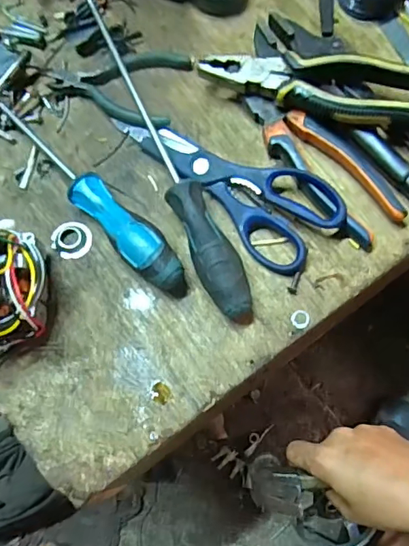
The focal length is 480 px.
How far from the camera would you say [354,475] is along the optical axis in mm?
320

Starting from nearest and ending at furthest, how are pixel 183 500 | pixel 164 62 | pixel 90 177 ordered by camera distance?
1. pixel 90 177
2. pixel 164 62
3. pixel 183 500

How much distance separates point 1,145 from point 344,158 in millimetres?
288

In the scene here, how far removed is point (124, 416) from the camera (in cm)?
35.9

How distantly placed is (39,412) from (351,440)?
239 mm

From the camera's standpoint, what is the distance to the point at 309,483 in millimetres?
362

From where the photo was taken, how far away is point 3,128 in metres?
0.448

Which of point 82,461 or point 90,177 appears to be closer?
point 82,461

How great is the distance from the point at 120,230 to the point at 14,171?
0.119 m

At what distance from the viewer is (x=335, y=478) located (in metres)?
0.329

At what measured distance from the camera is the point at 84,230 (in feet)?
1.347

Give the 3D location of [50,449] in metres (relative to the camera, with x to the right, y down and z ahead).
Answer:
(-0.114, 0.133, 0.356)

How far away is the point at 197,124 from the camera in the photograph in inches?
17.11

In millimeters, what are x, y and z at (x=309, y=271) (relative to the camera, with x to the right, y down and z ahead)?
(86, 0, 382)

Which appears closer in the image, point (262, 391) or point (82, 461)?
point (82, 461)

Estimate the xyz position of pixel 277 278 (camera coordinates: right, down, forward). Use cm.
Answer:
(6.0, 0.5, 38.4)

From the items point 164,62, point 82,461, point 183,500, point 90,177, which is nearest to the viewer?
point 82,461

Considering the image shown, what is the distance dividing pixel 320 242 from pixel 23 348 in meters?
0.247

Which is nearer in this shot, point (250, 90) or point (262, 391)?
point (250, 90)

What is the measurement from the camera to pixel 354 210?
1.304 feet

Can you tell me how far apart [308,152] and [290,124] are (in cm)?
2.6

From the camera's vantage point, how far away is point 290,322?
1.209 ft

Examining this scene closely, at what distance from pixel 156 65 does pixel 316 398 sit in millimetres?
456
